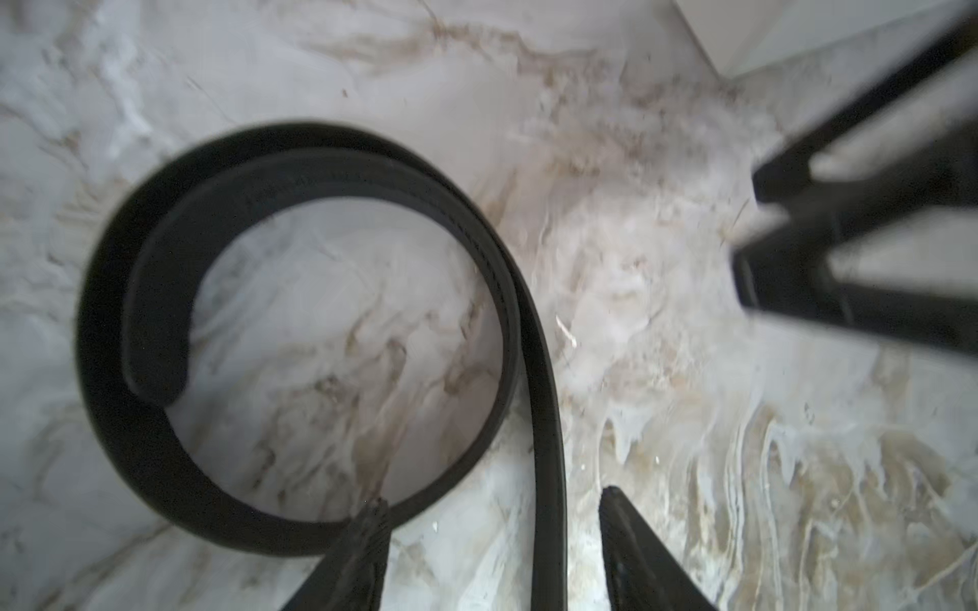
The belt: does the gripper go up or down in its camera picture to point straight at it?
up
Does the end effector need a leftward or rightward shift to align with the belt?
left
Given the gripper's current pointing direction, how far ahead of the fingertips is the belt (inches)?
4.1
